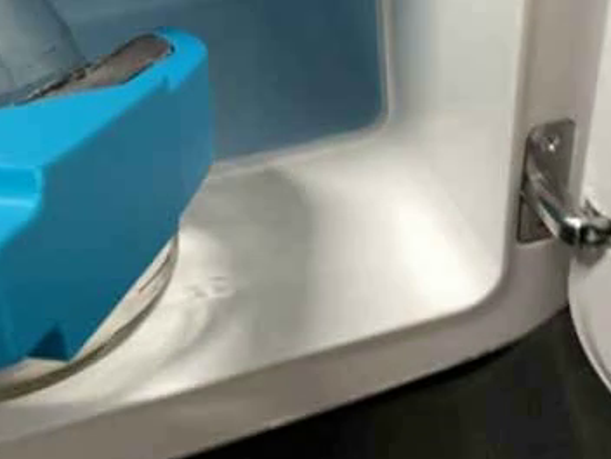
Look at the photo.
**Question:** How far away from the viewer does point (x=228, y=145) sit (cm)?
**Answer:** About 25.4 centimeters from the camera.

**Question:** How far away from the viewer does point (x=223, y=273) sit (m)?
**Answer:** It's 0.214 meters away.

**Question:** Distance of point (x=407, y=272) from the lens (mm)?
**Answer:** I'd say 205 millimeters.

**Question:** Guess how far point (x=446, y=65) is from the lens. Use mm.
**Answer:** Point (x=446, y=65) sits about 192 millimeters away.

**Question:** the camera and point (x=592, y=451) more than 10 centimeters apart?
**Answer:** Yep

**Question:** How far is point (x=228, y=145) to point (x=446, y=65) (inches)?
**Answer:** Somewhere around 3.5 inches.

